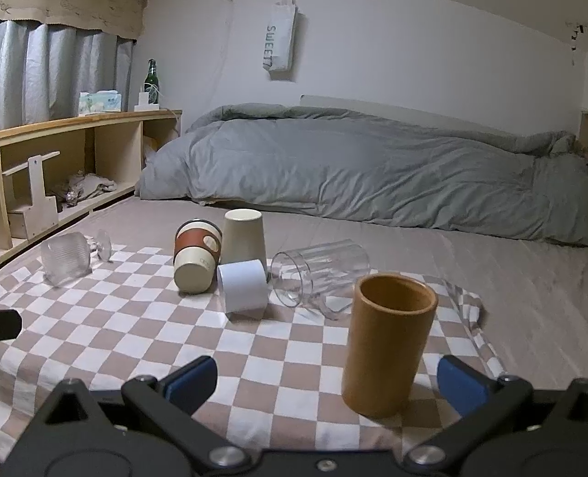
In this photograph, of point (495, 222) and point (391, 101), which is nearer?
point (495, 222)

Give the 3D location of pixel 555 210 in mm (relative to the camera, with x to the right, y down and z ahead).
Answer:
(973, -133, 1010)

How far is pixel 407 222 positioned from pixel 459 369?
104.2cm

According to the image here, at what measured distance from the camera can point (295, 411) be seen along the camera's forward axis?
0.284 metres

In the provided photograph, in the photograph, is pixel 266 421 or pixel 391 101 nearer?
pixel 266 421

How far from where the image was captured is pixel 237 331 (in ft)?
1.294

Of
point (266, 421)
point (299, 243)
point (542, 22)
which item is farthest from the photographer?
point (542, 22)

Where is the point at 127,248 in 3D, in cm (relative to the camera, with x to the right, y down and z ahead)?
(-32.4, 1.3, 60.9)

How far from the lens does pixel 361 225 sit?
3.484 feet

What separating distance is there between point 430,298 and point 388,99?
4.303 ft

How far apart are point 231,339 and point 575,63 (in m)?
1.936

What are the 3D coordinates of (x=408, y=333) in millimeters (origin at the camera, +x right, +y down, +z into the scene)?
(87, 72, 243)

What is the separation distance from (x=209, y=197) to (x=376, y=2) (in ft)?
3.625

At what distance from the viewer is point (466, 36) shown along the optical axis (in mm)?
1200

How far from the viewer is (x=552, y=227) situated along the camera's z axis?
99.5 centimetres

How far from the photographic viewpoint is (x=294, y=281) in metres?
0.516

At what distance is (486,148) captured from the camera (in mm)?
1215

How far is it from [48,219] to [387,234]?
0.981 meters

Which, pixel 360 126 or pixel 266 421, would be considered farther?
pixel 360 126

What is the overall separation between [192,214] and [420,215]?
73.6cm

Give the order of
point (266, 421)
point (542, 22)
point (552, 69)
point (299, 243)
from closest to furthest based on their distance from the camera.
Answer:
point (266, 421)
point (299, 243)
point (542, 22)
point (552, 69)

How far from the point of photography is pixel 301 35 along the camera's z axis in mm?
1312

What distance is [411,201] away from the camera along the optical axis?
3.612ft
